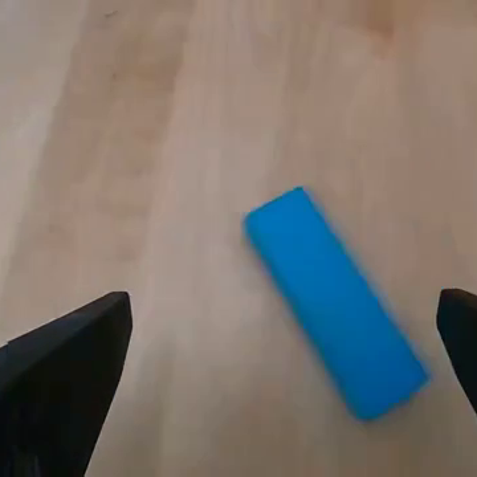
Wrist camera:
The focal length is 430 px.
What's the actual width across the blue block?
2.5 cm.
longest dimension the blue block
7.6 cm.
